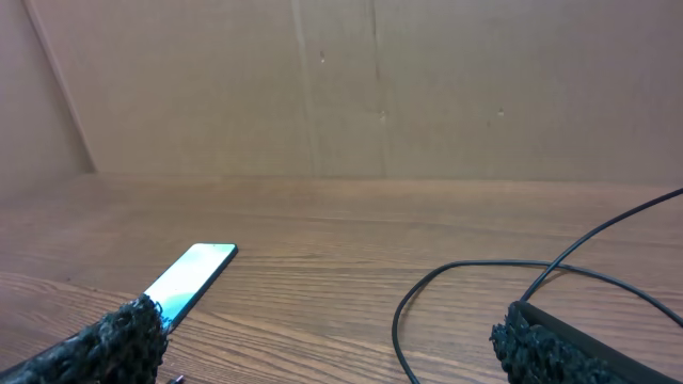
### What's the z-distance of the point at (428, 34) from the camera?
52.8 centimeters.

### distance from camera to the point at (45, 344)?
37.3 centimeters.

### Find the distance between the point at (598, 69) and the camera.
47.2 centimeters.

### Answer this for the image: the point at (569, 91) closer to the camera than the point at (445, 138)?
Yes.

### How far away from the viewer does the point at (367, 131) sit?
62.7 centimeters.

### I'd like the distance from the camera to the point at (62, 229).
64.0 centimeters.

